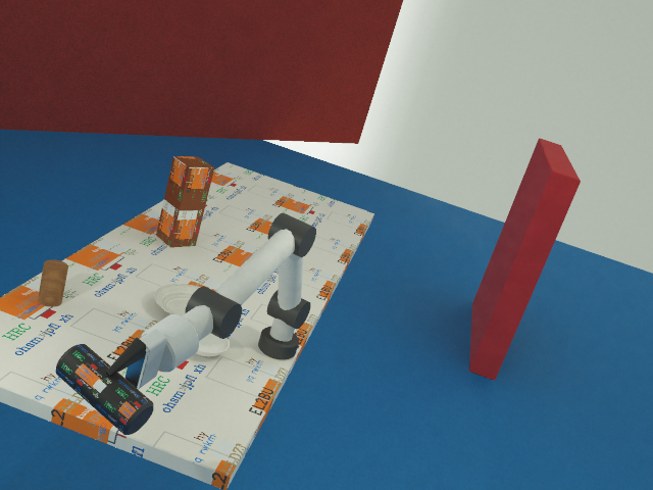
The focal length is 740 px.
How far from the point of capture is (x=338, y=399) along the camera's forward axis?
2744 mm

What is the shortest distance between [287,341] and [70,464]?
37.13 inches

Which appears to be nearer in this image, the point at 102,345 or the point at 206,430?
the point at 206,430

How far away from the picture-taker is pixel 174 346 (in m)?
1.04

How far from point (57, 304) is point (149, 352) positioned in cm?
49.6

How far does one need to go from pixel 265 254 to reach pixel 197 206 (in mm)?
614

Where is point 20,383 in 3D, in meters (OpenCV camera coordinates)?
(-0.484, 0.219, 1.177)

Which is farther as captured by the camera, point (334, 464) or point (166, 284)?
point (334, 464)

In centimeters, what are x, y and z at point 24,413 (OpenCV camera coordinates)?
(-88.5, 49.6, 218.4)

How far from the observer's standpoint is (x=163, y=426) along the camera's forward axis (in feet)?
3.88

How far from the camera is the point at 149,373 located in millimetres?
1046

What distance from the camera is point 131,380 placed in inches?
40.93

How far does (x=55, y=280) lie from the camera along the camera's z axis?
1.39 m

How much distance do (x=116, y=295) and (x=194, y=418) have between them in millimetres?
407

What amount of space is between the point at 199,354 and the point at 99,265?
37.9cm

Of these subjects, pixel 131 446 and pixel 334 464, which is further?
pixel 334 464

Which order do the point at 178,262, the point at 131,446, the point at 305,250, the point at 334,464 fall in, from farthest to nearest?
the point at 334,464 → the point at 178,262 → the point at 305,250 → the point at 131,446

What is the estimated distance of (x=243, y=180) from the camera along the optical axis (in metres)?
2.47

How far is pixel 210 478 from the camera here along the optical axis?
1128mm

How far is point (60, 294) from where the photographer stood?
4.630ft

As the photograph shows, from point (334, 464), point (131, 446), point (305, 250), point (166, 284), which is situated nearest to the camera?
point (131, 446)

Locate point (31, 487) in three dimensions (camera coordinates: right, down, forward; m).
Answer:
(-0.767, 0.630, 1.933)

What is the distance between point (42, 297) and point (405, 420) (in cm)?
167.2
